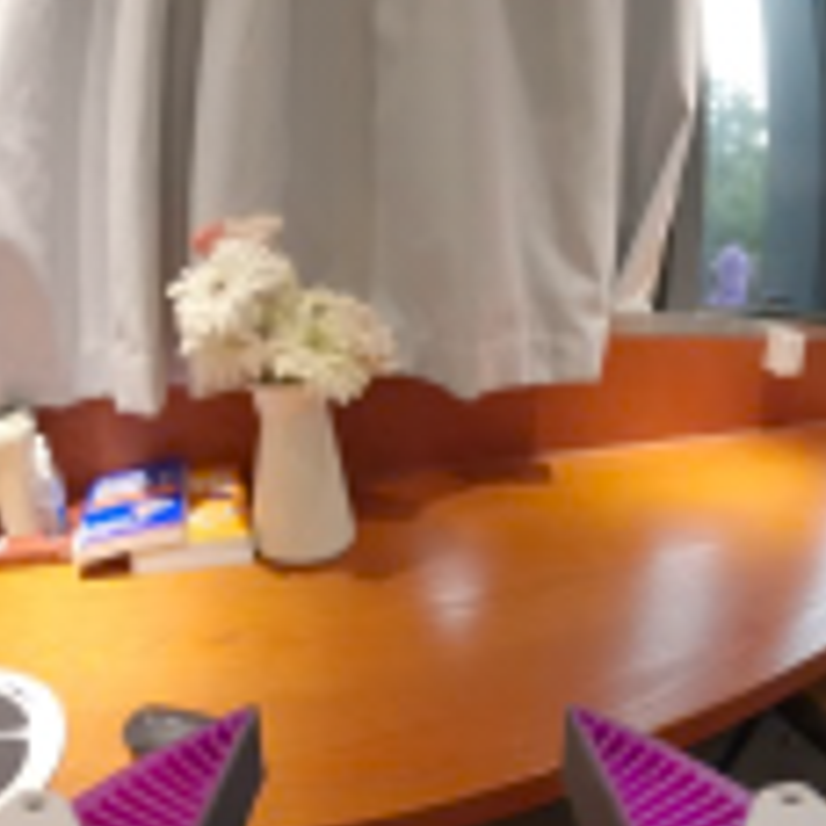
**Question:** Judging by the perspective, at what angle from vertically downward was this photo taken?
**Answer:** 72°.

